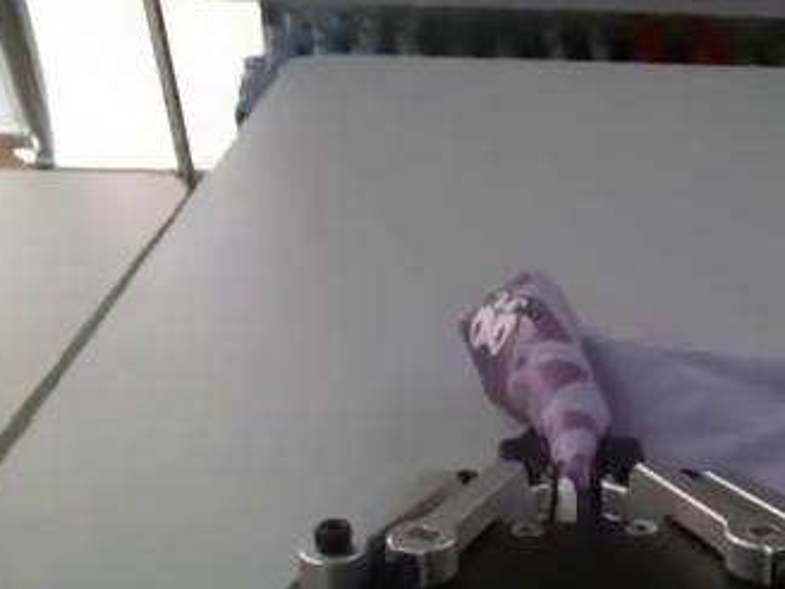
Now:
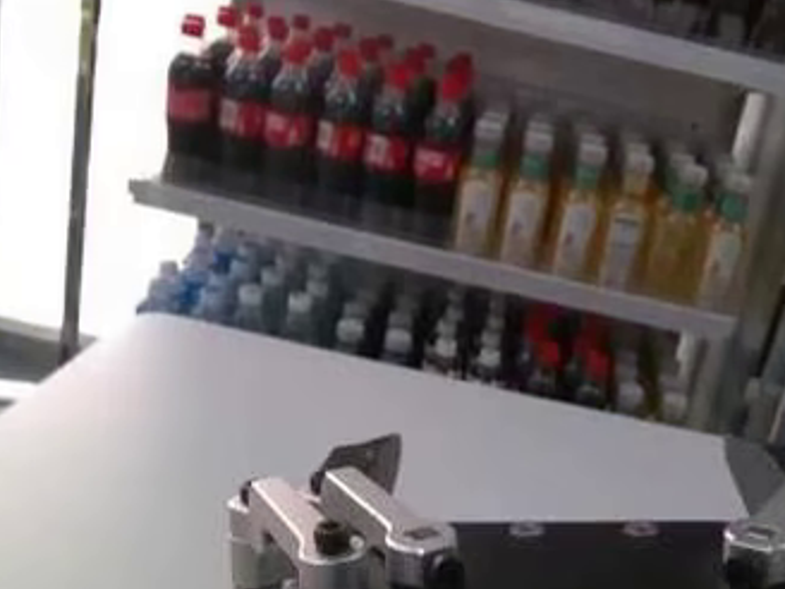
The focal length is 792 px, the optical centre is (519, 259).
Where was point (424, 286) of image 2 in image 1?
[520, 27]
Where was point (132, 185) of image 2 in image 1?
out of view
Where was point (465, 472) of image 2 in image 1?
[717, 140]
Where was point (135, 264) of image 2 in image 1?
[203, 85]
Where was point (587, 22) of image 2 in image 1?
out of view
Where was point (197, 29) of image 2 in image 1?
out of view
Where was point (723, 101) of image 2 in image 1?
out of view
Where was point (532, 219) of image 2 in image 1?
out of view
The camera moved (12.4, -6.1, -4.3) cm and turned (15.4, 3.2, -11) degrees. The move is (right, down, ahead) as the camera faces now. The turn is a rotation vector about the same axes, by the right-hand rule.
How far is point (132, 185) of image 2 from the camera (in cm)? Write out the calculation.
Same point in image 1: out of view, so can't triangulate
Depth ≈ 112.6 cm
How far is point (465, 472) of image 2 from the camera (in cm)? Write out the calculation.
Same point in image 1: (717, 140)
Lens distortion: small
Without the rotation = (717, 140) rotated by (-15.4, -3.2, 11) degrees = (669, 389)
Shift in x = 669 − 465 = 204 px
Pixels from centre = 669 − 519 = 150 px
Depth = (focal length × move right − pixels from centre × move ahead) / shift = (792 × 12.4 − 150 × (-4.3)) / 204 = (9820.8 − (-645)) / 204 = 10465.8 / 204 = 51.3 cm
